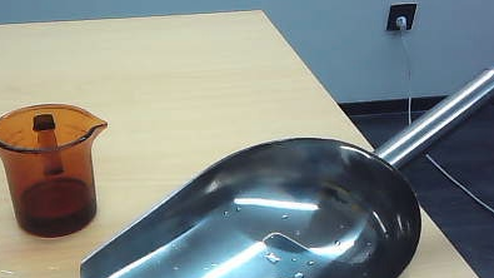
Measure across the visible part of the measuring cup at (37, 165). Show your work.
Real size ≈ 7.8 cm
Edge pixels: (29, 232), (46, 104)
Size in the image = sqrt((46 - 29)^2 + (232 - 104)^2) = 129 px
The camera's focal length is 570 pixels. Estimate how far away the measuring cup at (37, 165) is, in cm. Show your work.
Depth = focal length * real size / size in the image = 570 * 7.8 / 129 = 34.5 cm
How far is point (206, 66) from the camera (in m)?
0.55
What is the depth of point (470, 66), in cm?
206.6
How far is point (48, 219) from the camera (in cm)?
33.1
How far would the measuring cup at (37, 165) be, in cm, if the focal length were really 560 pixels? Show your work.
Depth = focal length * real size / size in the image = 560 * 7.8 / 129 = 33.9 cm
